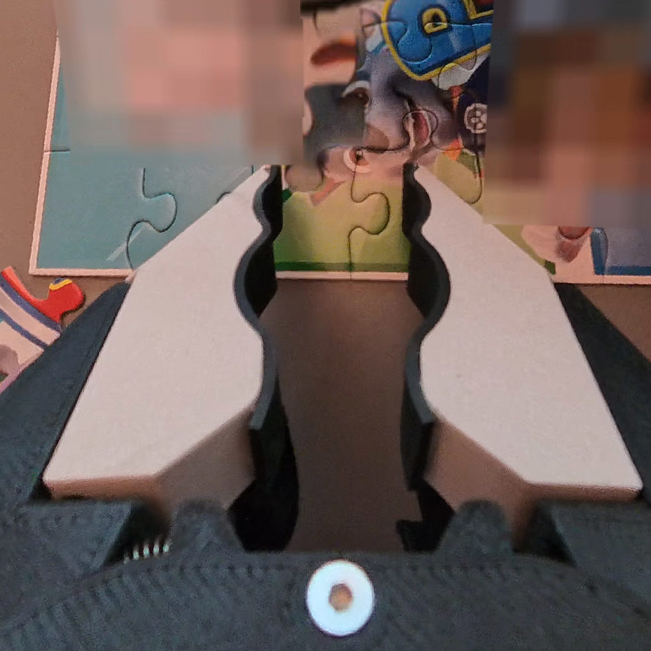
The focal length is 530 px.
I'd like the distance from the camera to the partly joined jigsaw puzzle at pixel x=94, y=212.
Approximately 0.161 m.

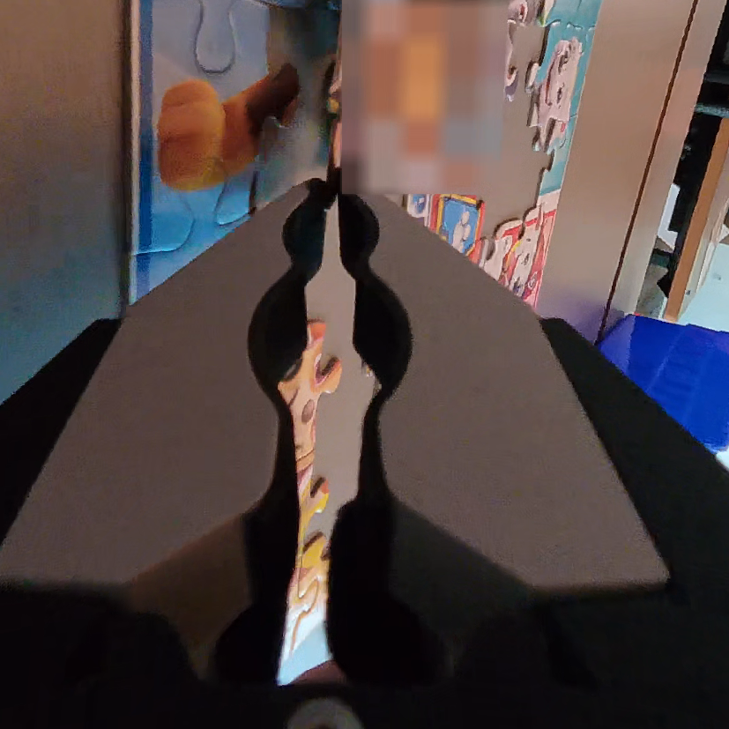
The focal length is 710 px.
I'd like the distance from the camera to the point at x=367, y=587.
Approximately 0.236 m.

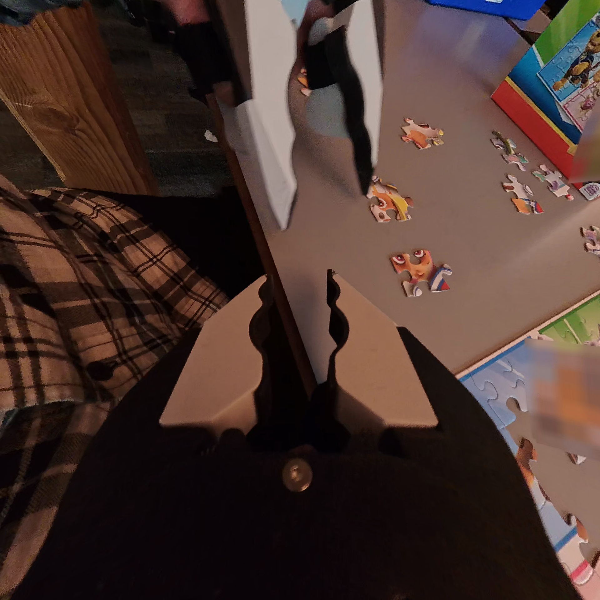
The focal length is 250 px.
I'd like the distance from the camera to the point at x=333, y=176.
Approximately 0.220 m.

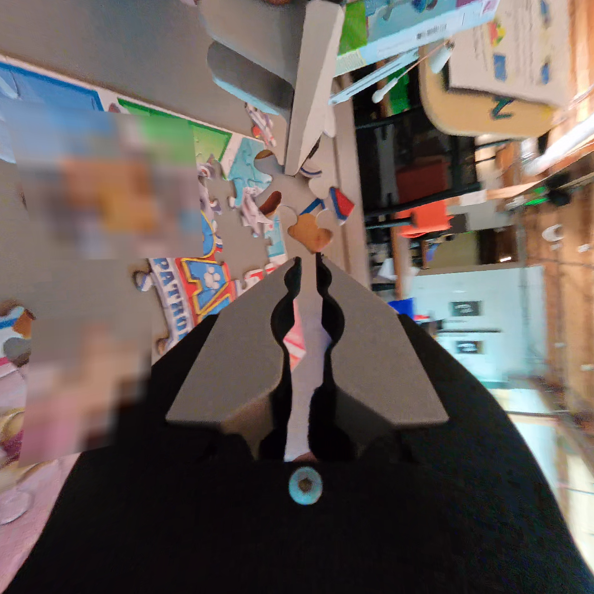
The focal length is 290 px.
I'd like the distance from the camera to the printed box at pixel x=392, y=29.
Approximately 0.249 m.

